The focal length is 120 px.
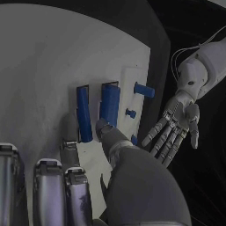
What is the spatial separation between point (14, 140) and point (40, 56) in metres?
0.08

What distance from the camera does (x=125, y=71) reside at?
0.848ft

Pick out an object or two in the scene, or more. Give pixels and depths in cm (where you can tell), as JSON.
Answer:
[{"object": "block", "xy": [112, 105]}, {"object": "bar", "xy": [83, 113], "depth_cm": 15.1}]

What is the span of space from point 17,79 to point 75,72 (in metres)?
0.07

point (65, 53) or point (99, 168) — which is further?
point (99, 168)

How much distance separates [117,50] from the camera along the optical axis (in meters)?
0.22

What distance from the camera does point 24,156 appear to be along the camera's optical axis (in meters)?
0.10

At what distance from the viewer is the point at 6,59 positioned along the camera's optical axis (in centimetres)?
7.7

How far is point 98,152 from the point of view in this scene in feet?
0.78

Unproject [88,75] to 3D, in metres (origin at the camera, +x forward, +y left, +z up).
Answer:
(0.172, 0.035, 0.044)

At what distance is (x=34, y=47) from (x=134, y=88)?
0.25m

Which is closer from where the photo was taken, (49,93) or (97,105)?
(49,93)

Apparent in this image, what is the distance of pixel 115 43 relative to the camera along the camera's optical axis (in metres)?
0.21

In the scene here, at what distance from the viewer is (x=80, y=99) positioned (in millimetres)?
148

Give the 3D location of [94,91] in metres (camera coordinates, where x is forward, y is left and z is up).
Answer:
(0.189, 0.029, 0.027)

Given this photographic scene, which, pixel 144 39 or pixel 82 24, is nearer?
pixel 82 24

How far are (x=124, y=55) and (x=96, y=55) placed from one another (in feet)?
0.29

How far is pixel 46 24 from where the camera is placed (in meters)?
0.10
